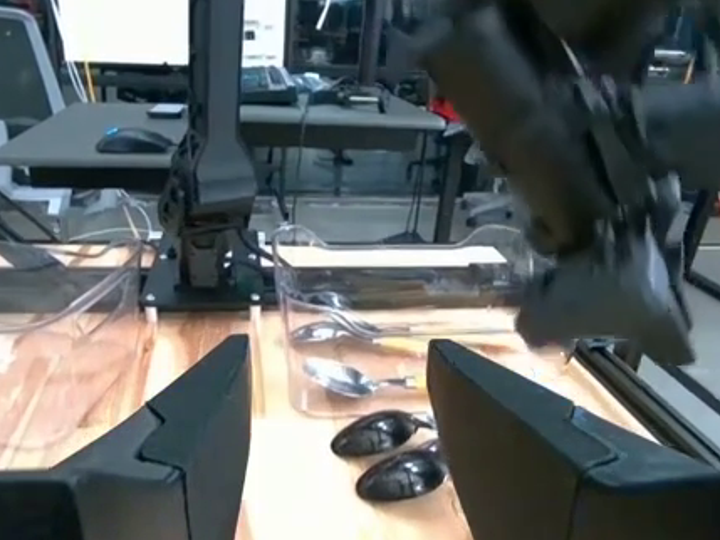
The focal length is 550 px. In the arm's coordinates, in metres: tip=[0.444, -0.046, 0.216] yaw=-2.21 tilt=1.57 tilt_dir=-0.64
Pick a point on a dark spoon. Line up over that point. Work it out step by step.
Dark spoon: at (410, 473)
Where the gripper would land: below the image
Error right in the image: about 0.074 m
Error up in the image: about 0.191 m
Image right, in the arm's axes = (cos(yaw), sin(yaw)) = (cos(-2.21), sin(-2.21)) = (-0.597, -0.803)
Image up, in the arm's axes = (-sin(yaw), cos(yaw)) = (0.803, -0.597)
Move = error right * image right + error up * image up = 0.074 * (-0.597, -0.803) + 0.191 * (0.803, -0.597) = (0.109, -0.173) m
Target = tip + move = (0.444, -0.046) + (0.109, -0.173) = (0.553, -0.219) m
Distance to move = sqrt(0.109^2 + (-0.173)^2) = 0.204 m
Lined up to begin with (within 0.02 m)? 0.204 >= 0.02, so no
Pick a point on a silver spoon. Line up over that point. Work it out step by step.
Silver spoon: at (331, 374)
Where the gripper would land: below the image
Error right in the image: about 0.025 m
Error up in the image: about 0.294 m
Image right, in the arm's axes = (cos(yaw), sin(yaw)) = (cos(-2.21), sin(-2.21)) = (-0.597, -0.803)
Image up, in the arm's axes = (-sin(yaw), cos(yaw)) = (0.803, -0.597)
Move = error right * image right + error up * image up = 0.025 * (-0.597, -0.803) + 0.294 * (0.803, -0.597) = (0.221, -0.196) m
Target = tip + move = (0.444, -0.046) + (0.221, -0.196) = (0.665, -0.242) m
Distance to move = sqrt(0.221^2 + (-0.196)^2) = 0.295 m
Lined up to begin with (within 0.02 m)? 0.295 >= 0.02, so no
